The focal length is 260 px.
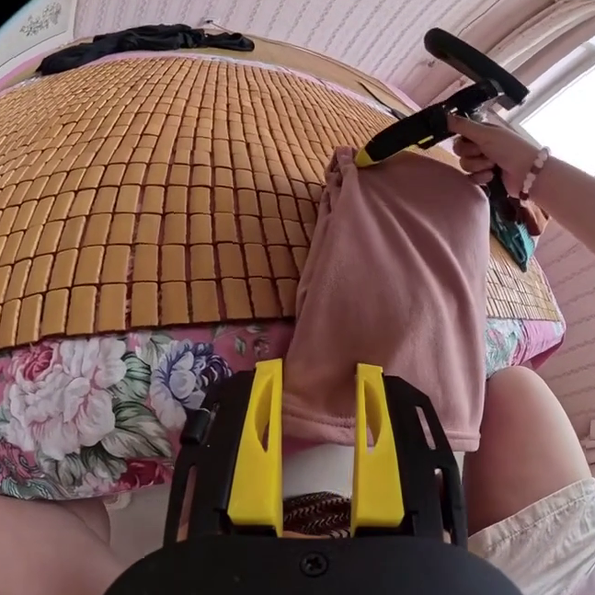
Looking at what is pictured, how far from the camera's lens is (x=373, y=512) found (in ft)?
0.16

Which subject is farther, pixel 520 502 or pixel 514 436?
pixel 514 436

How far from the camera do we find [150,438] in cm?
13.3

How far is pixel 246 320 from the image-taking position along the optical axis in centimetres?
19.1

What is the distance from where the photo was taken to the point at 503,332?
36.3cm

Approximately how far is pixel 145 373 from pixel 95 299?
0.221 ft

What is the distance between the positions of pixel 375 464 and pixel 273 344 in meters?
0.13

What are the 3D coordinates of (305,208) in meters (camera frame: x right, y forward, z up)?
(0.008, 0.284, 0.099)

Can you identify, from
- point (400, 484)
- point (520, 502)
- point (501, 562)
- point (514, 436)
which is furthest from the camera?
point (514, 436)

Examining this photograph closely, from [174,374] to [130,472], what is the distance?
76mm

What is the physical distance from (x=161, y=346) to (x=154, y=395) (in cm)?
3.3

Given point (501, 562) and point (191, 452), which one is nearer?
point (191, 452)

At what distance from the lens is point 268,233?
24.3 cm

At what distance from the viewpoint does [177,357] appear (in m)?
0.16

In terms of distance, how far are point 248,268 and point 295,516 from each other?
1.431 ft

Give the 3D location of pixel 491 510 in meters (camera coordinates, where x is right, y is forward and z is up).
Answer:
(0.212, 0.162, -0.219)

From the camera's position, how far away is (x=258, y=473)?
0.06m

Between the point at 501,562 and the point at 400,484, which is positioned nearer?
the point at 400,484

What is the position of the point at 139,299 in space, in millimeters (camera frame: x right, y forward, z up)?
(-112, 168, 4)

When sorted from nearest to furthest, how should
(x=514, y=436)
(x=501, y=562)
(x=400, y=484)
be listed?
(x=400, y=484) → (x=501, y=562) → (x=514, y=436)

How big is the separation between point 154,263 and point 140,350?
0.07 meters

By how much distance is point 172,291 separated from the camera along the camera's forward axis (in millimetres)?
181

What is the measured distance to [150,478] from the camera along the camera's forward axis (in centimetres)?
13.3
